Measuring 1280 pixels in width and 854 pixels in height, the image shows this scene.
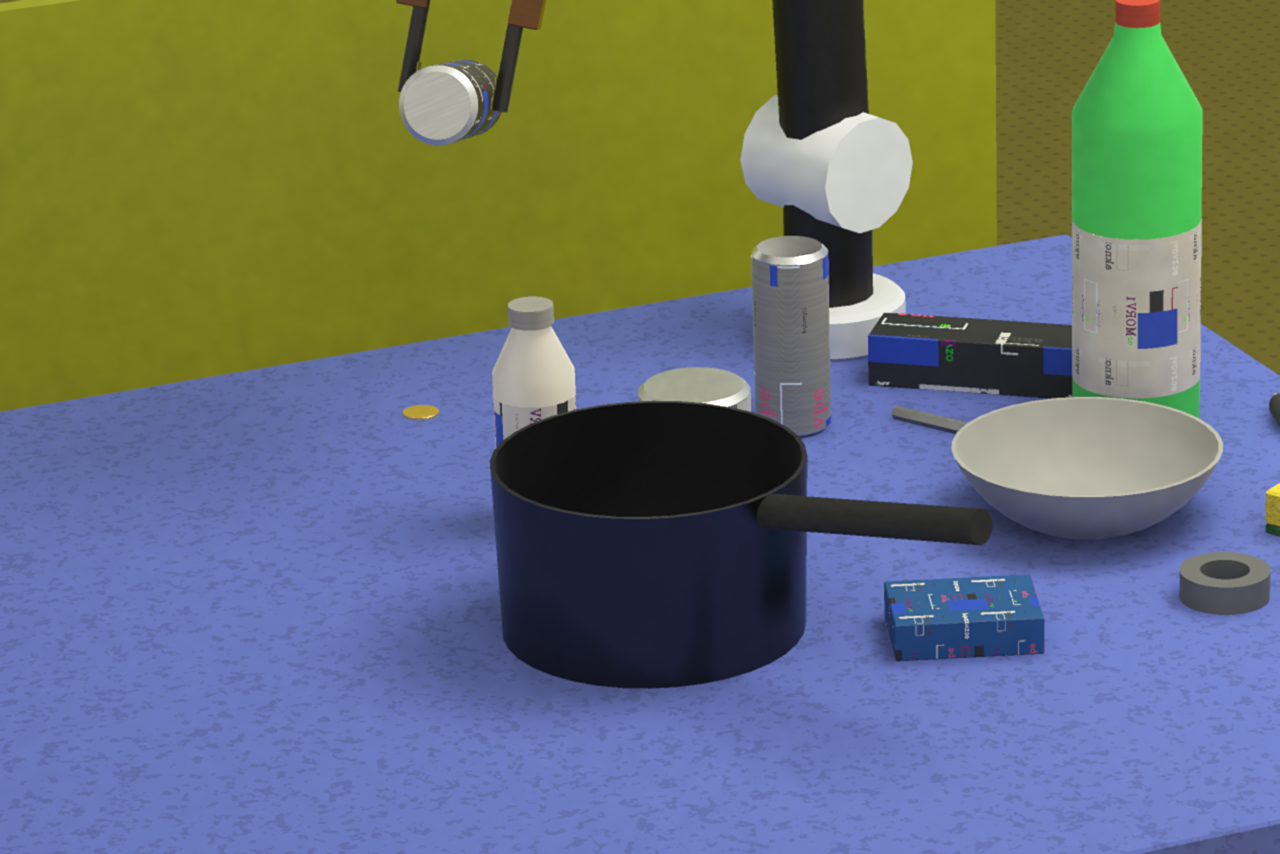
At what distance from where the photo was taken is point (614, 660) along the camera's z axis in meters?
3.059

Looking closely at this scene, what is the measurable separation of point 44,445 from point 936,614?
72.6 cm

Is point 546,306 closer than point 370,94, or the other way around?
point 546,306

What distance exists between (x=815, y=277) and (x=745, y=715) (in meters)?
0.477

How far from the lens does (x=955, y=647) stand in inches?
121.54

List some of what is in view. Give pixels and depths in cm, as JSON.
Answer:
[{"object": "coin", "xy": [420, 412], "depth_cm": 351.1}, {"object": "box", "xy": [963, 617], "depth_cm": 308.7}]

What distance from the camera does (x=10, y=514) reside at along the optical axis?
3.363m

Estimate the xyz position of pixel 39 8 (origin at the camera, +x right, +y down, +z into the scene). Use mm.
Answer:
(-439, -306, 3615)

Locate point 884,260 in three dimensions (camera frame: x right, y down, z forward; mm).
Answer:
(195, -133, 3950)

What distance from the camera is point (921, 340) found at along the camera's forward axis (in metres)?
3.512

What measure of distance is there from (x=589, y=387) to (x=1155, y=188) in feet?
1.514

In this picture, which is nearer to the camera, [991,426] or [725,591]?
[725,591]

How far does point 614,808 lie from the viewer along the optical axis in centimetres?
290.7

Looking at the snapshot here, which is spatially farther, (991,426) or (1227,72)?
(1227,72)

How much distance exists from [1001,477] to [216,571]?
1.737 ft

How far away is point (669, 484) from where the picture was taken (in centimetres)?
322.0

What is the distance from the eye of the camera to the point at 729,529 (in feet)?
9.959

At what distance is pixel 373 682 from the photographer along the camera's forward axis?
3.085 meters
